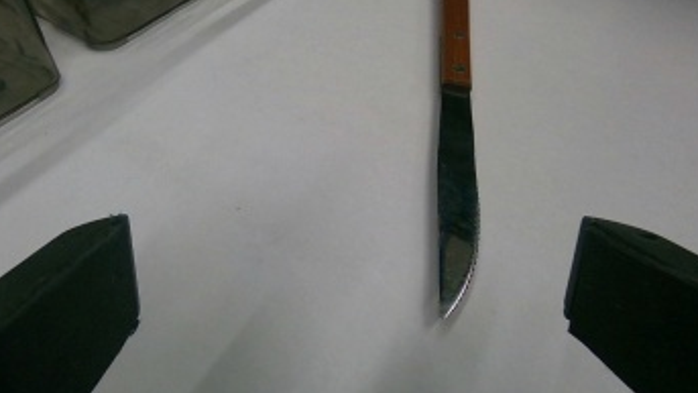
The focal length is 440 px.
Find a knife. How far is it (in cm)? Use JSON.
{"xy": [456, 141], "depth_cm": 17.1}
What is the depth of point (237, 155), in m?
0.164
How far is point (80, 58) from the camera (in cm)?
19.2
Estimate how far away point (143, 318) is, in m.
0.124
